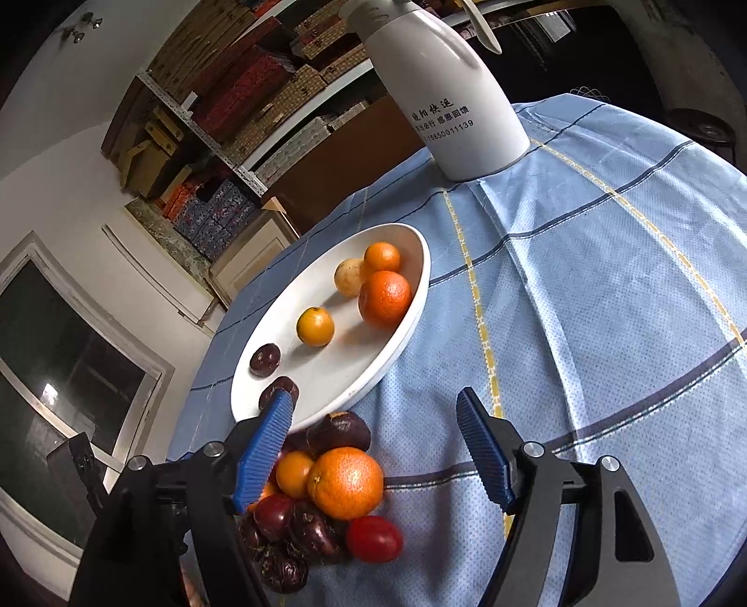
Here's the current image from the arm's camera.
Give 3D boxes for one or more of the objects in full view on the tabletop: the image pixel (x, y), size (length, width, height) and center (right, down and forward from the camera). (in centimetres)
red cherry tomato: [370, 539]; [2.6, 2.5, 2.5]; [0.4, 12.5, 11.4] cm

